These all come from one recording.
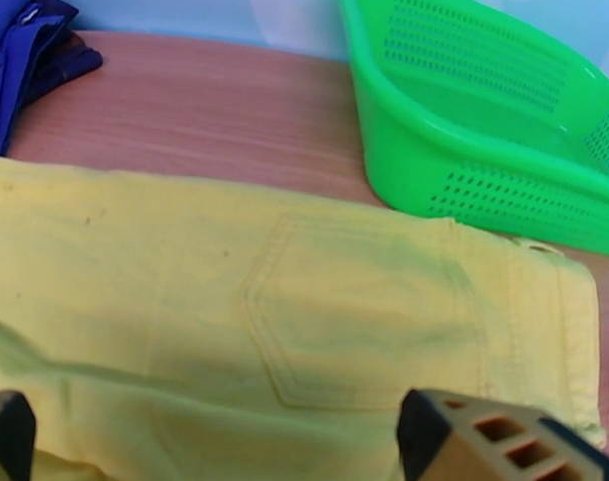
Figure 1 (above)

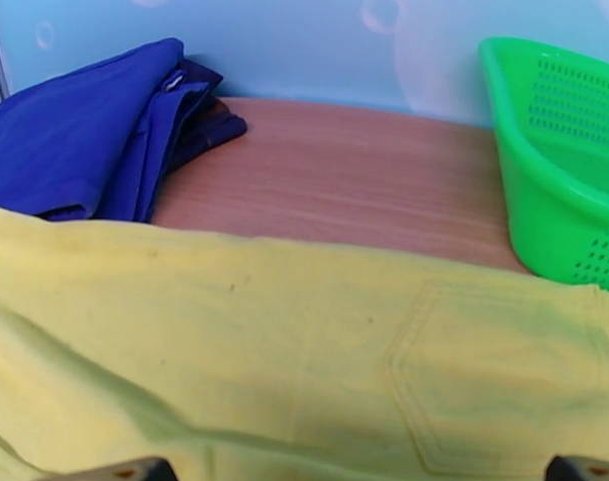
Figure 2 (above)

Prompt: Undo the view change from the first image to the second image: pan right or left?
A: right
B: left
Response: A

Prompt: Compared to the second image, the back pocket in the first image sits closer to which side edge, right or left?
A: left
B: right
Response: A

